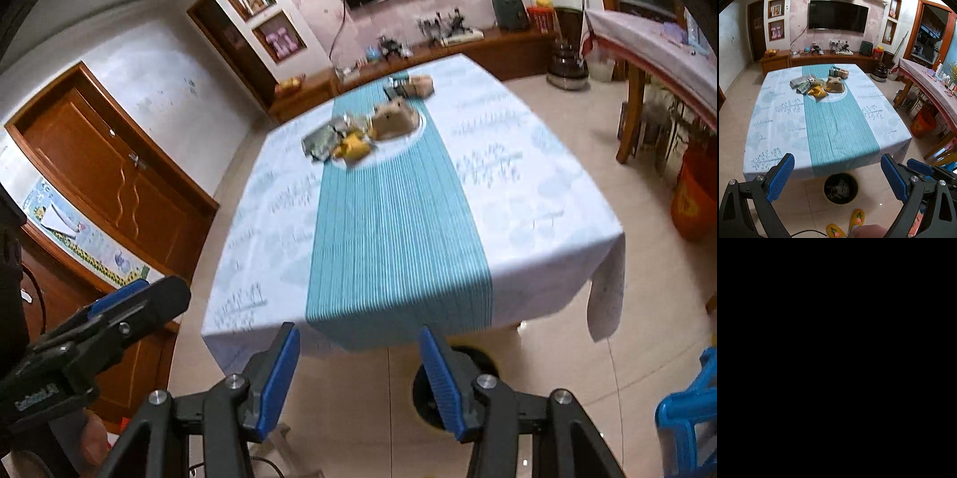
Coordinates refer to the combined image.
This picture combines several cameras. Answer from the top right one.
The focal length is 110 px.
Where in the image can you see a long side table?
(933,86)

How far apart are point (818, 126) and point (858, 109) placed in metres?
0.18

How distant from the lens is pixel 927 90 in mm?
816

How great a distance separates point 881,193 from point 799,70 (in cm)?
115.9

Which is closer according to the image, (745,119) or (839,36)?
(745,119)

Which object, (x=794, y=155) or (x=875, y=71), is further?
(x=875, y=71)

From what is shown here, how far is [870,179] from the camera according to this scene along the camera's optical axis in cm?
87.3

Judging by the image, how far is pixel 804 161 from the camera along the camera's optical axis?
30.0 centimetres

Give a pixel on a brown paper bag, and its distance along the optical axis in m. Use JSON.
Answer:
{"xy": [835, 85], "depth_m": 0.512}

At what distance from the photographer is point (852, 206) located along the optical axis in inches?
27.66

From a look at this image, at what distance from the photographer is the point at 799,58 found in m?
1.58

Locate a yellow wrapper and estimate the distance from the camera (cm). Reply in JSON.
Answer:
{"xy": [817, 91], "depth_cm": 47.4}

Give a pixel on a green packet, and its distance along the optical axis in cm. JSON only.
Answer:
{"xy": [836, 71], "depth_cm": 60.2}

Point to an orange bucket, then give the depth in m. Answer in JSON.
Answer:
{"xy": [923, 126], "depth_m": 1.083}

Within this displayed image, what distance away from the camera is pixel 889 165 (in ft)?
0.31

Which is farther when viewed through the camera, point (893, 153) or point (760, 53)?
point (760, 53)

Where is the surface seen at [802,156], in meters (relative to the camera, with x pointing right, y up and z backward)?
(-0.107, -0.110, -0.310)

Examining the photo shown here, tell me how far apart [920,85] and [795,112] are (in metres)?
1.17

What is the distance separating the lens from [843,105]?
470 millimetres

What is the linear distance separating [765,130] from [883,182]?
1.00 m

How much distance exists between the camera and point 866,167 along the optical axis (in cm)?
94.5

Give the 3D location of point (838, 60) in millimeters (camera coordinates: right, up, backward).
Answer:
(21, 1028, -1815)

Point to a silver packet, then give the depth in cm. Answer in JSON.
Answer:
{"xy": [800, 82], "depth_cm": 51.7}
